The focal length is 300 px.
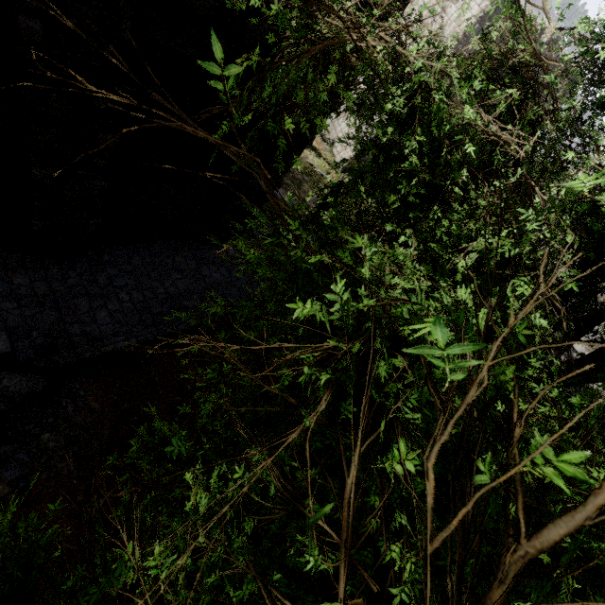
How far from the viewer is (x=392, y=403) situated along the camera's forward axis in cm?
128

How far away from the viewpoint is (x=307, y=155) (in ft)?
65.7

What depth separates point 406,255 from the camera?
220 centimetres

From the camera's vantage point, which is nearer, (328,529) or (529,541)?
(529,541)

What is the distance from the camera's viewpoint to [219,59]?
123 centimetres

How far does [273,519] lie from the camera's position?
4.06ft

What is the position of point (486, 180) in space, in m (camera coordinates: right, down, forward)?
(2.30, -1.53, 3.78)

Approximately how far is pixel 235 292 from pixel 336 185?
19.3ft

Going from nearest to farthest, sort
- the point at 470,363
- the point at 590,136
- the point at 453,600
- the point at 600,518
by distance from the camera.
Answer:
the point at 470,363, the point at 600,518, the point at 453,600, the point at 590,136

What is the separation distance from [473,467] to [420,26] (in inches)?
178

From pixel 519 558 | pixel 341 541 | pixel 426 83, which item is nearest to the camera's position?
pixel 519 558

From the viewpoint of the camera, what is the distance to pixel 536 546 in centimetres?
84

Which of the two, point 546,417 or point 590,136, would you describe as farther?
point 590,136

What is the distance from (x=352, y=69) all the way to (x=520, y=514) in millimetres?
3448

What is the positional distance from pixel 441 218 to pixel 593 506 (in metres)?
2.87

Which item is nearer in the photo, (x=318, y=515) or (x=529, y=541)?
(x=318, y=515)

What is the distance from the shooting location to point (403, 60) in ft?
9.55

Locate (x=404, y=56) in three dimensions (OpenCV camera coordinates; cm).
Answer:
(105, -254, 312)

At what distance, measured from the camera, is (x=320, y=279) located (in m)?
1.48

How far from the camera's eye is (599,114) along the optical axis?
4883mm

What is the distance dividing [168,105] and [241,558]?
5.92 feet

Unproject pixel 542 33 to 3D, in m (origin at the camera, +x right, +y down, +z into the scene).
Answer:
(12.93, -14.52, 16.33)

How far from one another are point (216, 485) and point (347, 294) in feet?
3.04
